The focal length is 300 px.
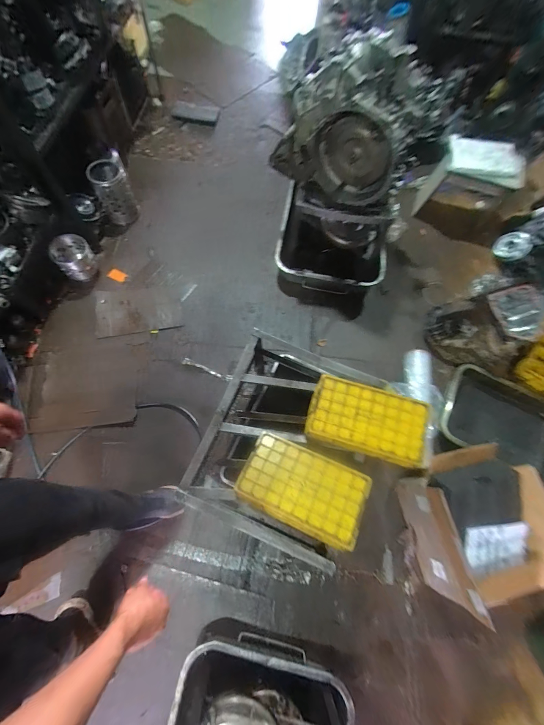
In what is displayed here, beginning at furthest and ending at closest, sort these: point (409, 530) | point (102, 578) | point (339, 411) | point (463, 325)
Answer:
point (463, 325)
point (409, 530)
point (102, 578)
point (339, 411)

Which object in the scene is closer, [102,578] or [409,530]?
[102,578]

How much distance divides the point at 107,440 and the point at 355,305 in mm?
1294

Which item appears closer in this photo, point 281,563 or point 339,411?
point 339,411

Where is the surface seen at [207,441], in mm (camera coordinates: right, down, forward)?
(-201, 247, 935)

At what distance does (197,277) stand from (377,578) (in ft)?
4.956

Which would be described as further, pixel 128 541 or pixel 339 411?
pixel 128 541

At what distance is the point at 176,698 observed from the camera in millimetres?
860

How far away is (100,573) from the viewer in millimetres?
1038

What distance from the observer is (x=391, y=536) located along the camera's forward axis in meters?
1.143

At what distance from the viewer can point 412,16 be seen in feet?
5.722

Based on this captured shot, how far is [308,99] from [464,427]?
1524 millimetres

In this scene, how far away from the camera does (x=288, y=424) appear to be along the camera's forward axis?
3.770 feet

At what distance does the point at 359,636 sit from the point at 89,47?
3353 mm

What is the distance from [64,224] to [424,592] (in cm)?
227.7

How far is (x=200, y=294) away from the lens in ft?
4.959

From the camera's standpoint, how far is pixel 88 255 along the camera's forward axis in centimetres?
151.1

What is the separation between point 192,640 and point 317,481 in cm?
73.4

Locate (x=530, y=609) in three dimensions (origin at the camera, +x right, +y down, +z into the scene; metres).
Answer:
(1.001, 0.959, 1.157)

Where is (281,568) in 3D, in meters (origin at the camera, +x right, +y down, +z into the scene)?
(0.033, 0.743, 1.076)

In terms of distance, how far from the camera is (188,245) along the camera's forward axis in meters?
1.807

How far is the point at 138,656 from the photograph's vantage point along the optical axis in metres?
0.979

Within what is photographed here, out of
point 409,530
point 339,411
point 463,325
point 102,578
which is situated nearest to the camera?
point 339,411
